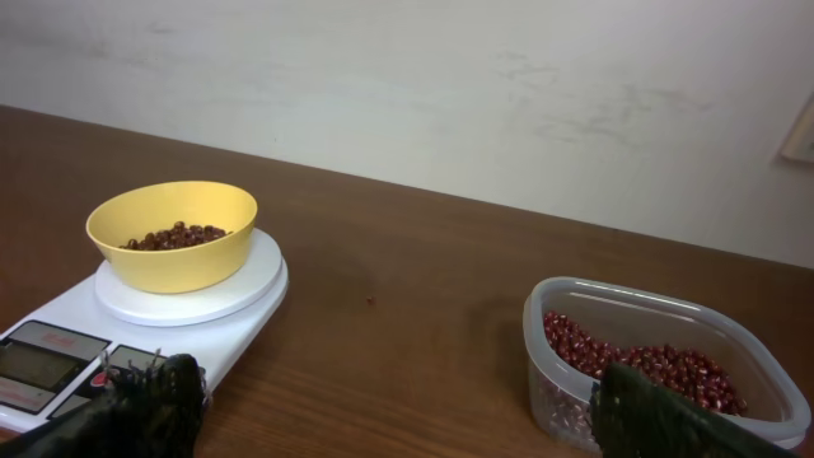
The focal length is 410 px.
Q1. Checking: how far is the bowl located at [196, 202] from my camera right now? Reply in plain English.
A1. 0.375 m, roughly.

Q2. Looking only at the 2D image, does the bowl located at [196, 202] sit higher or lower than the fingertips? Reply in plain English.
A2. The bowl located at [196, 202] is higher in the 2D image.

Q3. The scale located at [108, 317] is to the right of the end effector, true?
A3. No.

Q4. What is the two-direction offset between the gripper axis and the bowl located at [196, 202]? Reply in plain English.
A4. To center the bowl located at [196, 202] on the tool axis, the gripper moves 0.191 m to the left and 0.063 m down.

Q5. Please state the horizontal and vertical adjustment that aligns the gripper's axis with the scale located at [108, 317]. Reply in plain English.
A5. The gripper should go 0.218 m to the left and 0.113 m down.

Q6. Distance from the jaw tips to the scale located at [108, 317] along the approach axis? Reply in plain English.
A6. About 0.173 m along the axis.

